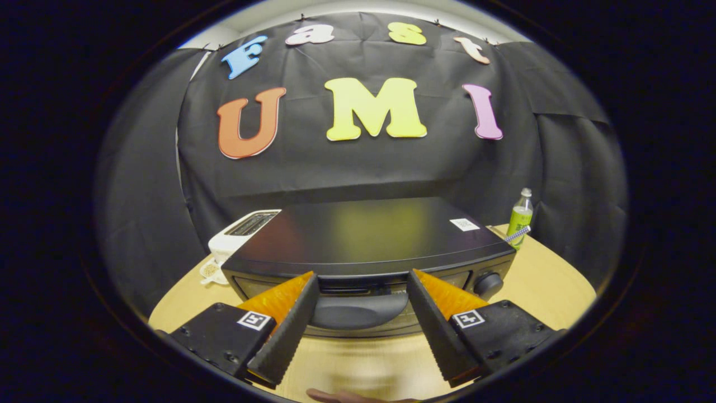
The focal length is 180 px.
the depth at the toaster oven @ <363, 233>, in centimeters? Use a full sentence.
The distance between the lens and the toaster oven @ <363, 233> is 21.2cm.

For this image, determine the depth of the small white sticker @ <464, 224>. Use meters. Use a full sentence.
The small white sticker @ <464, 224> has a depth from the camera of 0.212m.

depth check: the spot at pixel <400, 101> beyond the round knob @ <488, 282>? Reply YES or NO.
YES.

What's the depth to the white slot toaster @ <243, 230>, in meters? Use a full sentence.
From where the picture was taken, the white slot toaster @ <243, 230> is about 0.311m away.

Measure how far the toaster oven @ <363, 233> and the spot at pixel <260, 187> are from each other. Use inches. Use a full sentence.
The distance from the toaster oven @ <363, 233> to the spot at pixel <260, 187> is 21.1in.

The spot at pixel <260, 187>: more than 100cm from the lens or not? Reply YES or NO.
NO.

